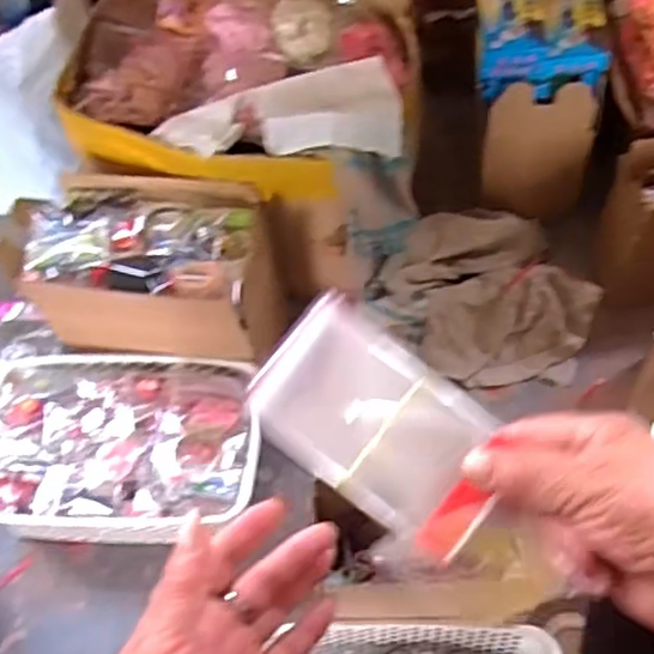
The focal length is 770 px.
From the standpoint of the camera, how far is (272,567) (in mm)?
373

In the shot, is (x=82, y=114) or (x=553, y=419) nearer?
(x=553, y=419)

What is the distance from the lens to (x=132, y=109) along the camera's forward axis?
88.2 cm

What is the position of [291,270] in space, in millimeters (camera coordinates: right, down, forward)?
(-42, -68, 945)

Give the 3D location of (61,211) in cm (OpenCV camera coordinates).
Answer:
(-27.7, -12.0, 83.3)

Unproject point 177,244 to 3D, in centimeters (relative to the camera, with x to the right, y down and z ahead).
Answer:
(-15.3, -8.4, 81.3)

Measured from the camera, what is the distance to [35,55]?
3.161 ft

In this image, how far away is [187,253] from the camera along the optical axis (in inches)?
31.58

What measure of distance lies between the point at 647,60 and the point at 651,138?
0.09 meters

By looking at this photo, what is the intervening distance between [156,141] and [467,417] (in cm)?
57.2

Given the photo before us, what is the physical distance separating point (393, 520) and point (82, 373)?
618mm

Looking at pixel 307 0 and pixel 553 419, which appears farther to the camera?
pixel 307 0

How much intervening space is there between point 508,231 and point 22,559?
69.1 cm

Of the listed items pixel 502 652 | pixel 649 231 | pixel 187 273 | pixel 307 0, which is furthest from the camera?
pixel 307 0

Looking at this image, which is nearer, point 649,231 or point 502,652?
point 502,652

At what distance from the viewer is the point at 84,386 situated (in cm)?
85.6

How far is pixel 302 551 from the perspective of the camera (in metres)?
0.38

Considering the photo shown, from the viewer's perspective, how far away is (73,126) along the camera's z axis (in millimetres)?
860

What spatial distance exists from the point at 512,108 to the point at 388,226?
0.21 meters

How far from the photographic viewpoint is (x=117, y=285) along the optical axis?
0.79m

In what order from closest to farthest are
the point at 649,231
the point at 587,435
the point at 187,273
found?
the point at 587,435, the point at 187,273, the point at 649,231

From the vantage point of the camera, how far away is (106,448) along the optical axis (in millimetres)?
802

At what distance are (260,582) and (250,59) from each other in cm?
69.0
